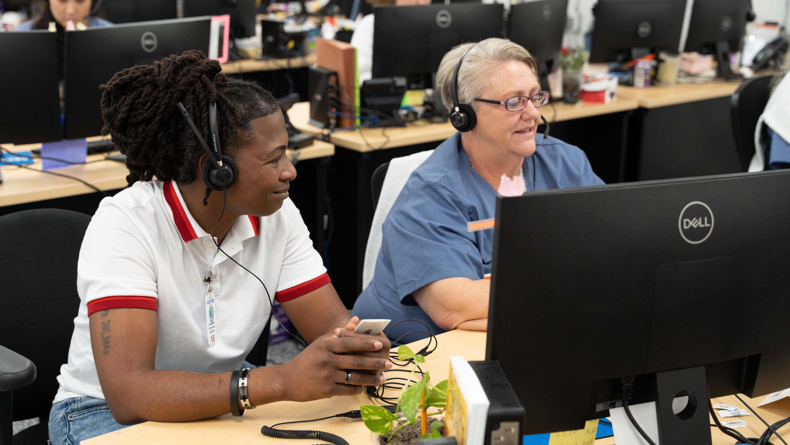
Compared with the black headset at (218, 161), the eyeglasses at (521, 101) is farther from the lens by 0.39 metres.
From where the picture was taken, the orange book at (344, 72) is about 2.98 metres away.
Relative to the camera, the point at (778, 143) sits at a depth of 2.52 metres.
